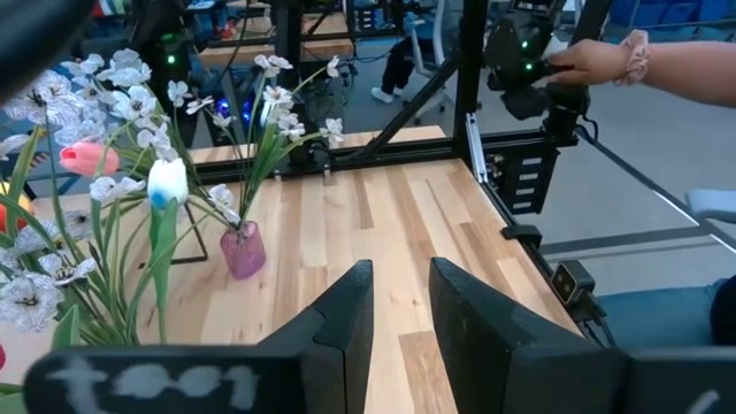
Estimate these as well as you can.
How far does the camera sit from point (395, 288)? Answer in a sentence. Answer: Relative to the camera, point (395, 288) sits at a depth of 0.555 metres.
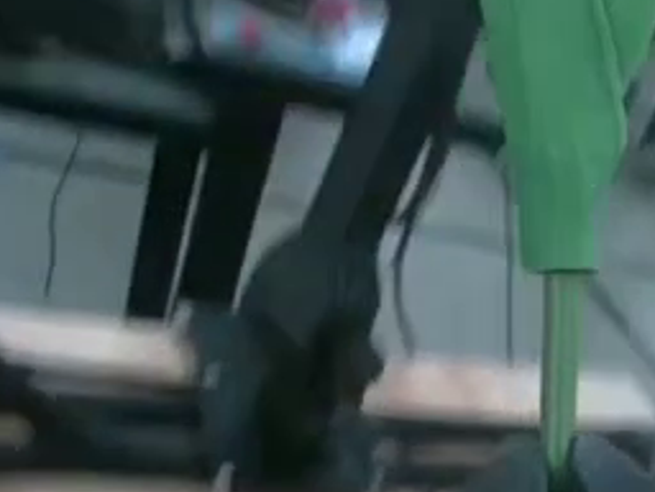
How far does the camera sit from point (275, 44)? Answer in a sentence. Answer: Relative to the camera, point (275, 44) sits at a depth of 1.029 metres.
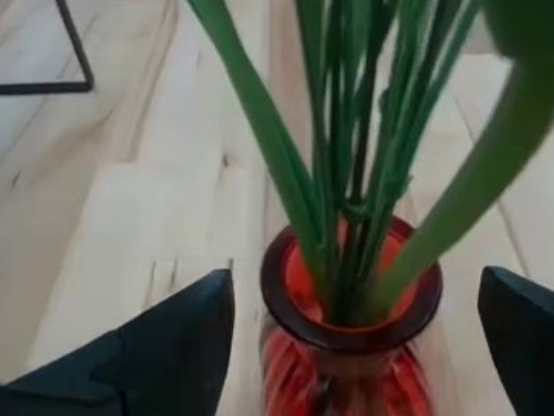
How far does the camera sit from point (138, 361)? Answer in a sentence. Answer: Relative to the camera, point (138, 361) sits at a depth of 0.067 metres.
